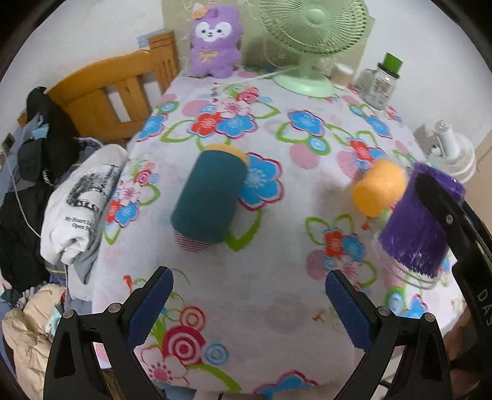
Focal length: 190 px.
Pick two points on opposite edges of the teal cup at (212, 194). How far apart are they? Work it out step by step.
Physical size ≈ 6.4 cm
Opposite edges: (184, 184), (237, 203)
Size in pixels = √((237 - 184)² + (203 - 184)²) = 56 px
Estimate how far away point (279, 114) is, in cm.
33.7
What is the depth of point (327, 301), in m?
0.200
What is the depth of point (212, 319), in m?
0.188
